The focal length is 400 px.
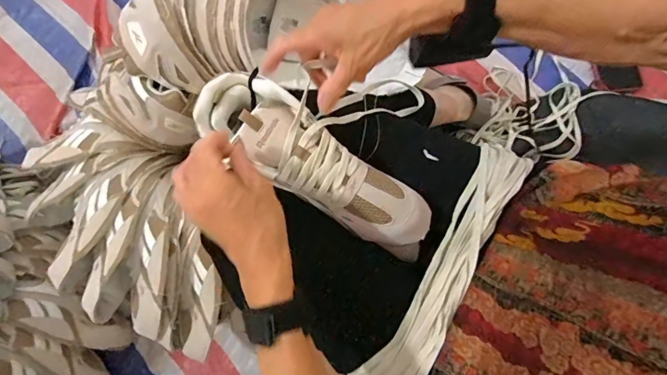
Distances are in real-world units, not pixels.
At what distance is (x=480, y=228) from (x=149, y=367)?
605 millimetres

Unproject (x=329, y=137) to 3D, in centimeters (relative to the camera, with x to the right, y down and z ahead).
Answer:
(-0.5, -5.0, 39.9)

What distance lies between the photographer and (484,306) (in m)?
0.374

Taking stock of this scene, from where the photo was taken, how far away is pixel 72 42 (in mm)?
818

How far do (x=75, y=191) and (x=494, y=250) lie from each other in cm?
53.9

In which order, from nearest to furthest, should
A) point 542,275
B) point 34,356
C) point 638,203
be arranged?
point 638,203
point 542,275
point 34,356

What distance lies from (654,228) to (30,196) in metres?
0.817

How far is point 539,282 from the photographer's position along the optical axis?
347 millimetres

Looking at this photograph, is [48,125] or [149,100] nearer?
[149,100]

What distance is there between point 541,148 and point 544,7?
0.482m

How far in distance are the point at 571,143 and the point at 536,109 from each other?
0.085 meters

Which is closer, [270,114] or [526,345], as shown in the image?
[526,345]

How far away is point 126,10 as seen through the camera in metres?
0.445

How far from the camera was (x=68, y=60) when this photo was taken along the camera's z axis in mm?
807

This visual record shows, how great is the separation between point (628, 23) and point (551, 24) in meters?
0.046

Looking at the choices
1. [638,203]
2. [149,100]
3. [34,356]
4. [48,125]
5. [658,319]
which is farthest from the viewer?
[48,125]

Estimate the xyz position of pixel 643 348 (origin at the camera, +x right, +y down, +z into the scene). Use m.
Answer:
(0.171, 0.089, 0.241)

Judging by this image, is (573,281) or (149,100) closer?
(573,281)

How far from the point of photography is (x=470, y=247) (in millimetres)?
413

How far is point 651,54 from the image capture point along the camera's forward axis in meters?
0.301

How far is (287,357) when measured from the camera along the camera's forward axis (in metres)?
0.290

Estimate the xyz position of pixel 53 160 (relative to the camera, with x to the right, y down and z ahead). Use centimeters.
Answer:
(-39.3, -3.8, 54.3)

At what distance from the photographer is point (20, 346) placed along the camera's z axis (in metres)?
0.597
